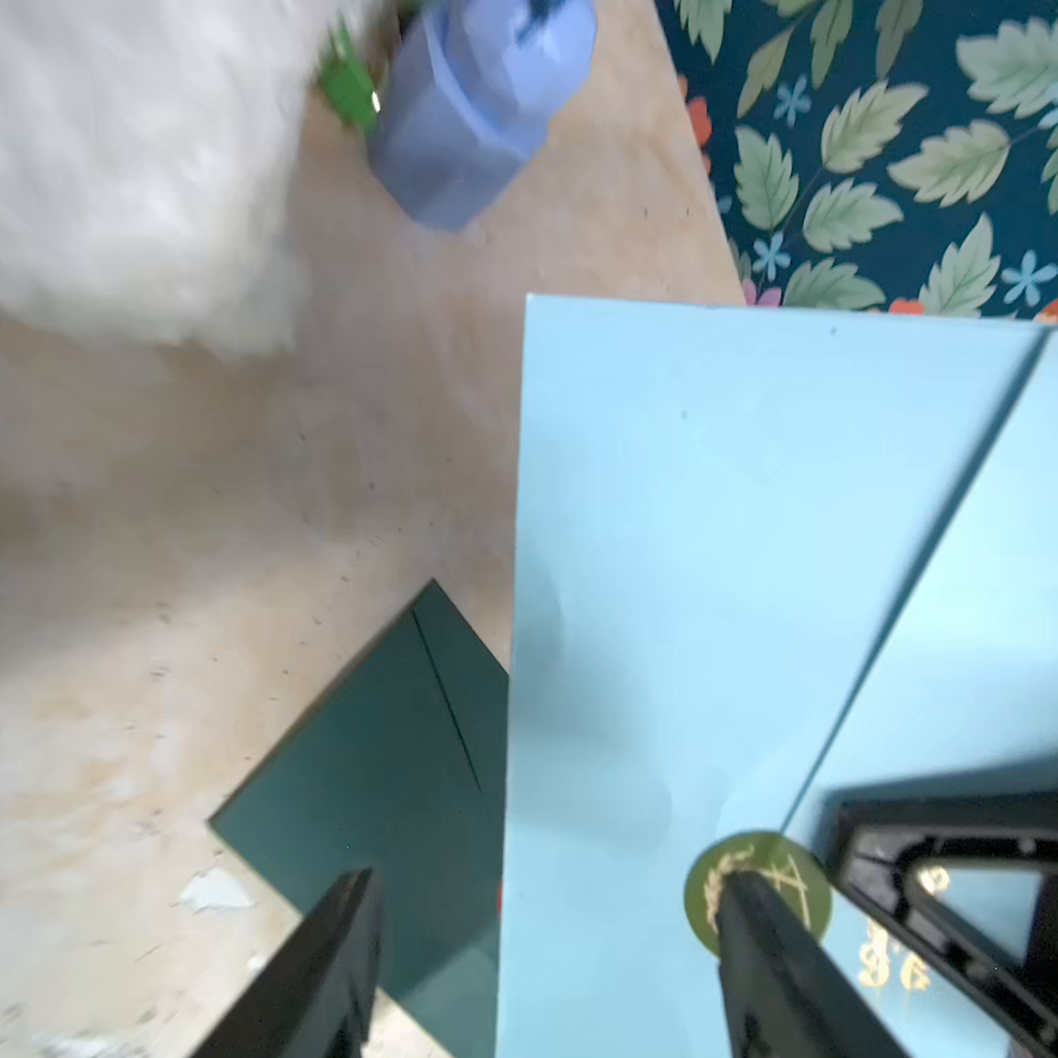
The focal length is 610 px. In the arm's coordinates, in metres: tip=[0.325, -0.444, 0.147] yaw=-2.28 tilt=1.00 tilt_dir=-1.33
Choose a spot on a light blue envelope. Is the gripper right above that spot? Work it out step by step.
Light blue envelope: pixel (787, 627)
Where the gripper would land: (274, 825)
Offset right in the image ~ 0.031 m
Offset up in the image ~ 0.039 m
Image right, in the arm's axes = (cos(yaw), sin(yaw)) = (cos(-2.28), sin(-2.28)) = (-0.651, -0.759)
Image up, in the arm's axes = (-sin(yaw), cos(yaw)) = (0.759, -0.651)
Move = offset right * image right + offset up * image up = 0.031 * (-0.651, -0.759) + 0.039 * (0.759, -0.651) = (0.009, -0.049) m
Goal = tip + move = (0.325, -0.444) + (0.009, -0.049) = (0.334, -0.493) m
Distance to move = sqrt(0.009**2 + (-0.049)**2) = 0.050 m
Lined up (within 0.02 m)? 0.050 >= 0.02, so no
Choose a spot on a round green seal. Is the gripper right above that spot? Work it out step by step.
Round green seal: pixel (763, 853)
Where the gripper would land: (274, 825)
Offset right in the image ~ 0.038 m
Offset up in the image ~ 0.003 m
Image right, in the arm's axes = (cos(yaw), sin(yaw)) = (cos(-2.28), sin(-2.28)) = (-0.651, -0.759)
Image up, in the arm's axes = (-sin(yaw), cos(yaw)) = (0.759, -0.651)
Move = offset right * image right + offset up * image up = 0.038 * (-0.651, -0.759) + 0.003 * (0.759, -0.651) = (-0.022, -0.031) m
Goal = tip + move = (0.325, -0.444) + (-0.022, -0.031) = (0.303, -0.475) m
Distance to move = sqrt((-0.022)**2 + (-0.031)**2) = 0.038 m
Lined up (within 0.02 m)? 0.038 >= 0.02, so no
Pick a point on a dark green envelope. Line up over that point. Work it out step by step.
Dark green envelope: pixel (378, 788)
Where the gripper would land: (274, 825)
Offset right in the image ~ 0.034 m
Offset up in the image ~ 0.008 m
Image right, in the arm's axes = (cos(yaw), sin(yaw)) = (cos(-2.28), sin(-2.28)) = (-0.651, -0.759)
Image up, in the arm's axes = (-sin(yaw), cos(yaw)) = (0.759, -0.651)
Move = offset right * image right + offset up * image up = 0.034 * (-0.651, -0.759) + 0.008 * (0.759, -0.651) = (-0.016, -0.031) m
Goal = tip + move = (0.325, -0.444) + (-0.016, -0.031) = (0.309, -0.475) m
Distance to move = sqrt((-0.016)**2 + (-0.031)**2) = 0.035 m
Already lined up (within 0.02 m)? 0.035 >= 0.02, so no
